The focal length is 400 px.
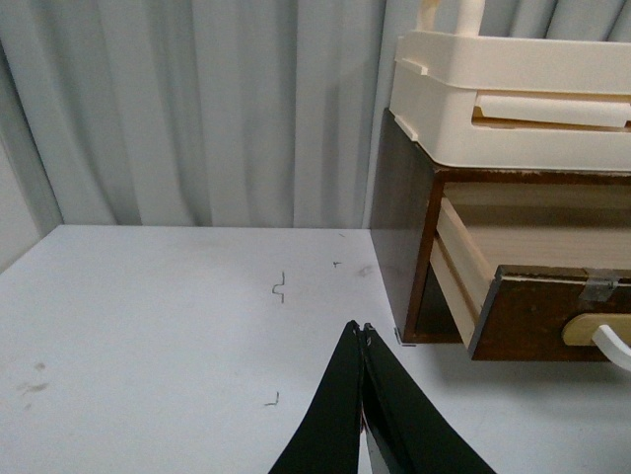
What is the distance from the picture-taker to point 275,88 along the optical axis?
0.58m

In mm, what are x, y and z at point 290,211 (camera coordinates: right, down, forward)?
(-43, -54, 688)

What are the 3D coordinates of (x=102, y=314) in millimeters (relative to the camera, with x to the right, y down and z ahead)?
(-273, 92, 501)

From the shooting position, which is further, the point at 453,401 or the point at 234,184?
the point at 234,184

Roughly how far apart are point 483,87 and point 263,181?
1.314 ft

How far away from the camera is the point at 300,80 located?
56.6 cm

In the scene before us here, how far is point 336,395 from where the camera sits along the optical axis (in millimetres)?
72

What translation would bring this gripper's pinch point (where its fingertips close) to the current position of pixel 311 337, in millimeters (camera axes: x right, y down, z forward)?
(-14, 92, 372)

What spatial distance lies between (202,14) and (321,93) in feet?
0.62

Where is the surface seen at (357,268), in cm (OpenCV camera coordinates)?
(6.5, 3.9, 60.7)

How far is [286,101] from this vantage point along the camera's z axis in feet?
1.93

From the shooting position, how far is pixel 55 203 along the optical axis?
2.208ft

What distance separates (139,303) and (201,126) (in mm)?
280

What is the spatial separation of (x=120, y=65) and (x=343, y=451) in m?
0.62

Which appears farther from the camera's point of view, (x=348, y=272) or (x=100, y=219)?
(x=100, y=219)

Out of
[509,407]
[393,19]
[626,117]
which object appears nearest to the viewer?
[626,117]

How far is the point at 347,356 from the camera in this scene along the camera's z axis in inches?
3.25

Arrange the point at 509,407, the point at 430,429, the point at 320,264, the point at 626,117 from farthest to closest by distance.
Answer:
the point at 320,264 → the point at 509,407 → the point at 626,117 → the point at 430,429

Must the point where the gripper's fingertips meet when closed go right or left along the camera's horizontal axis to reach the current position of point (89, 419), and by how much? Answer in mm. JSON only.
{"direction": "left", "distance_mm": 224}

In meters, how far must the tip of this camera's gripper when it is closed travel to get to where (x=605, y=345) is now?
0.22

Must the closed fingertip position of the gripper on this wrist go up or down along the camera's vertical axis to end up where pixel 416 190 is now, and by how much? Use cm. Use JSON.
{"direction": "up", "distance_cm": 7.5}

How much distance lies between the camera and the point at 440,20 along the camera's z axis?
0.48 meters

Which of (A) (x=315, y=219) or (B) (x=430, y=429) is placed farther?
(A) (x=315, y=219)

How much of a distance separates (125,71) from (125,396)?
0.43 meters

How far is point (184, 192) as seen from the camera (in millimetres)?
666

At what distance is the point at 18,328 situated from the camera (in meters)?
0.47

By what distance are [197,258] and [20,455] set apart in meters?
0.33
